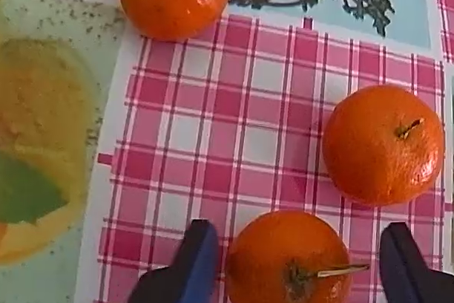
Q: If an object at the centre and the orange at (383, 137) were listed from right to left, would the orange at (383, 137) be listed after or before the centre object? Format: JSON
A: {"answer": "before"}
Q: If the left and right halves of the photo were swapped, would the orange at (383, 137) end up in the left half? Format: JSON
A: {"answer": "yes"}
